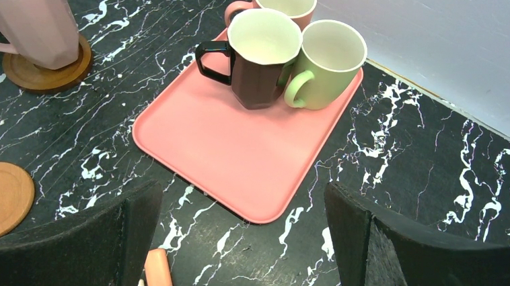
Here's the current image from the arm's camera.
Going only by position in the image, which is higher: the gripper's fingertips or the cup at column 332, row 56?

the cup at column 332, row 56

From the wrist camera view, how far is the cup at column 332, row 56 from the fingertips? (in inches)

11.4

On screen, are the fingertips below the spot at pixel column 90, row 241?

no

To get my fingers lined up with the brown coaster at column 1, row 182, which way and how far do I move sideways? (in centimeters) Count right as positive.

-28.1

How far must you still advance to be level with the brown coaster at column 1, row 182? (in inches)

4.2

